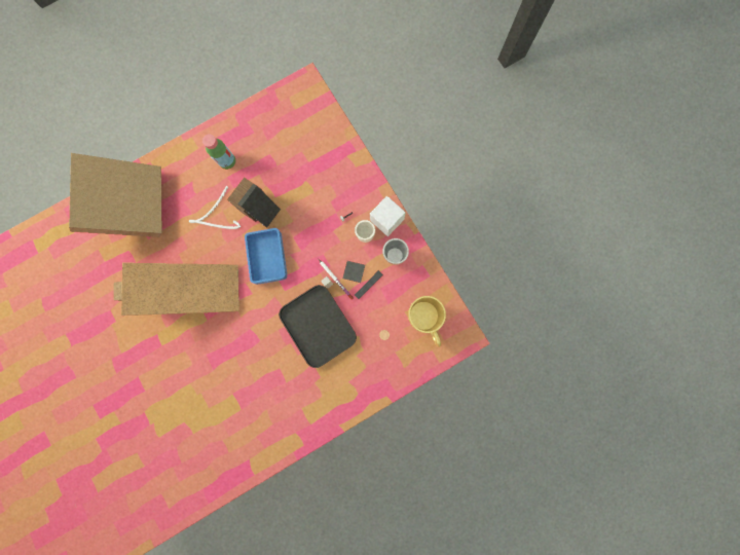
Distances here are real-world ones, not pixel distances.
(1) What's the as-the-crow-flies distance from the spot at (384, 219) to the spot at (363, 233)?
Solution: 0.08 meters
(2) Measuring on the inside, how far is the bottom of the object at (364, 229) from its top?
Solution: 0.03 meters
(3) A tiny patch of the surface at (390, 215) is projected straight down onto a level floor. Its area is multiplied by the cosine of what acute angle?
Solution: 0°
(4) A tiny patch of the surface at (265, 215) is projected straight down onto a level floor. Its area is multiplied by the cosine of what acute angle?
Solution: 77°
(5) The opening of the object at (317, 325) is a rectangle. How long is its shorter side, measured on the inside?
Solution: 0.13 meters
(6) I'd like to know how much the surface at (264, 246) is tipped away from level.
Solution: 0°
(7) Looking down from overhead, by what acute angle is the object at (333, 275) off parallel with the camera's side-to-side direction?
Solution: 49°
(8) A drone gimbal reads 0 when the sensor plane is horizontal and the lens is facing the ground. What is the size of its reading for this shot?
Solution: 8°
